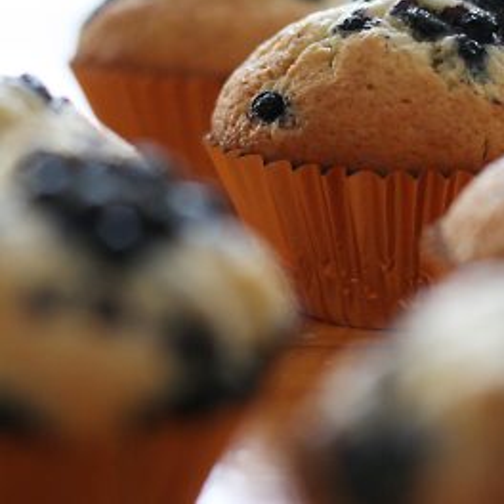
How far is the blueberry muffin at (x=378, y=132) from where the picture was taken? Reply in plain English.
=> The blueberry muffin at (x=378, y=132) has a depth from the camera of 50.3 cm.
